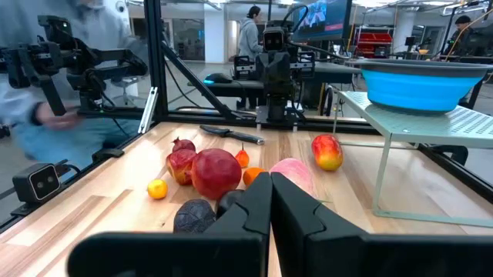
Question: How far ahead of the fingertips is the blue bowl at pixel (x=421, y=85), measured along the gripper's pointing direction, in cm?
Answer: Along where the gripper points, the separation between its tips and the blue bowl at pixel (x=421, y=85) is 28.8 cm.

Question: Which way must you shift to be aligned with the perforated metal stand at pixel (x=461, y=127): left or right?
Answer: Compared with the jaws, the perforated metal stand at pixel (x=461, y=127) is off to the right.

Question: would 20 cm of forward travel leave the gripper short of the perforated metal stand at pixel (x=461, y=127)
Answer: Yes

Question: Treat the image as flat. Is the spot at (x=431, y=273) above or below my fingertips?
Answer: In the image, the spot at (x=431, y=273) is below the fingertips.

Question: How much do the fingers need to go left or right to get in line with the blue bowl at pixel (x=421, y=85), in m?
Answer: The sideways correction needed to align the end effector with the blue bowl at pixel (x=421, y=85) is 0.254 m to the right.

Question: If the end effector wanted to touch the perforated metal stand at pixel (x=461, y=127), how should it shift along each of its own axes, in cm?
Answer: The fingertips will meet the perforated metal stand at pixel (x=461, y=127) after a gripper-frame move of 30.2 cm to the right, 5.4 cm down and 25.3 cm forward.

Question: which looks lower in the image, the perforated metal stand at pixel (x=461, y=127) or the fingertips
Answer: In the image, the fingertips appear lower than the perforated metal stand at pixel (x=461, y=127).

